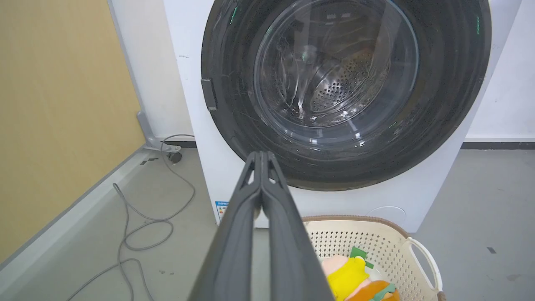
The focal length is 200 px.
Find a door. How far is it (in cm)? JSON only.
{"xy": [233, 104], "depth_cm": 41.4}
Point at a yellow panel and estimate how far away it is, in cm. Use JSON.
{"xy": [62, 104], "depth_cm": 66.8}
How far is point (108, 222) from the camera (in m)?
0.739
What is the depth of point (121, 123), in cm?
91.9
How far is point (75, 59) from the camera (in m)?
0.696
